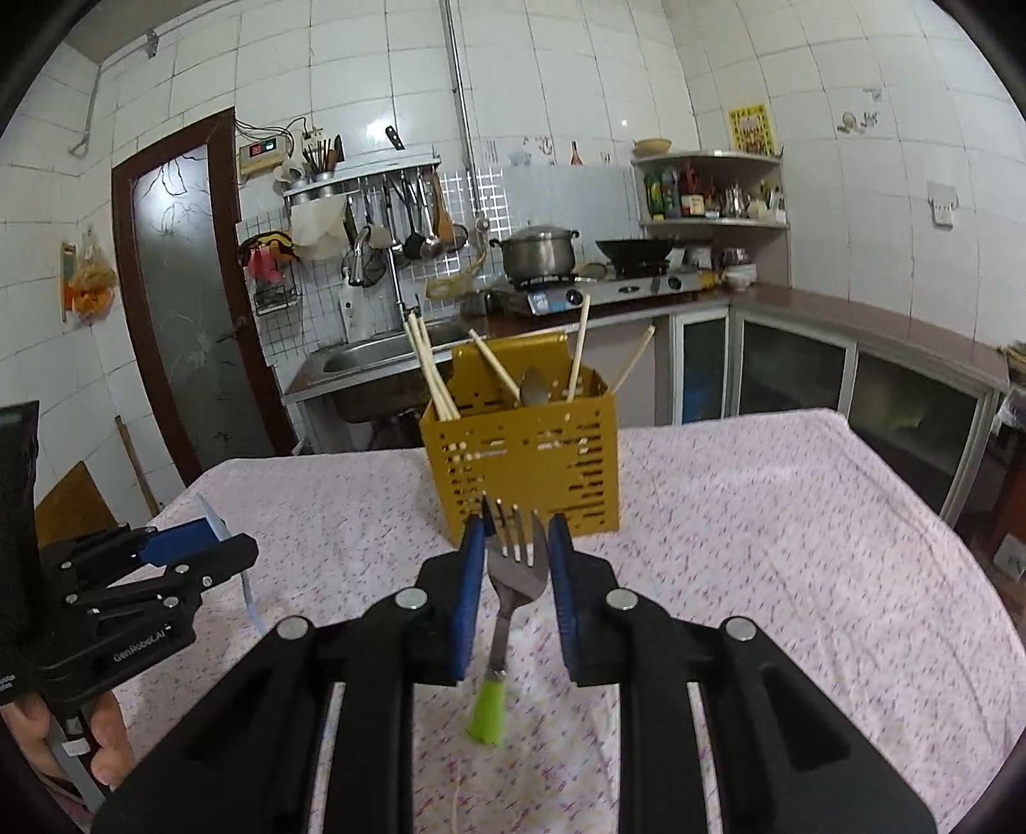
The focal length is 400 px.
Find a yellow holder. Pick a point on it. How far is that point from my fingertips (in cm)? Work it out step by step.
Where the fingertips would meet: pixel (517, 529), depth ~ 12.9 cm
Yellow holder: pixel (546, 459), depth ~ 31.1 cm
Ahead = object depth - fingertip depth = 31.1 - 12.9 = 18.2 cm
Right of the fingertips ~ 2.4 cm
Down from the fingertips ~ -0.6 cm
Straight-line distance = sqrt(ahead**2 + right**2 + down**2) = sqrt(18.2**2 + 2.4**2 + (-0.6)**2) = 18.4 cm
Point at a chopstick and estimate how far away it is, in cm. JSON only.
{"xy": [575, 372], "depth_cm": 35.3}
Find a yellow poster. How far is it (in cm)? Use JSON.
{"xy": [749, 122], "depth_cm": 127.3}
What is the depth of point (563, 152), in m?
1.455
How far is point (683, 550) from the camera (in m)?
0.298
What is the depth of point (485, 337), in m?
1.072
